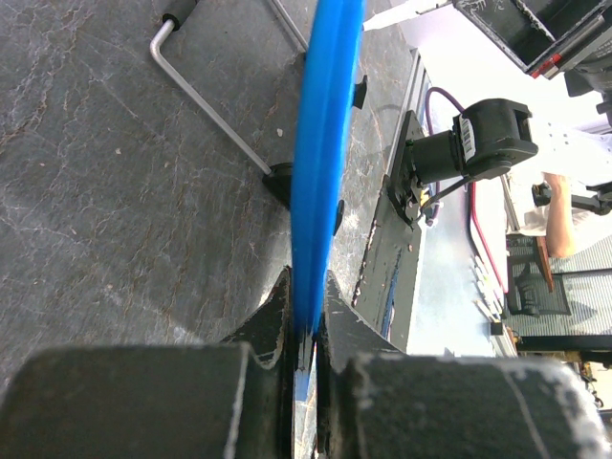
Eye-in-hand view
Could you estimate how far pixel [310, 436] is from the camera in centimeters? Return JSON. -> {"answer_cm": 24.6}
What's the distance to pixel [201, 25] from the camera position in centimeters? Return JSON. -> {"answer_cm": 23.8}
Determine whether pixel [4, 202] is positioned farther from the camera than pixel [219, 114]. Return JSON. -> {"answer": false}
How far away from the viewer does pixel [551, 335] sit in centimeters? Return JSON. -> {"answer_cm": 395.0}
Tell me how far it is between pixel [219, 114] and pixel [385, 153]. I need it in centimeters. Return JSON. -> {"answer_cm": 28.0}
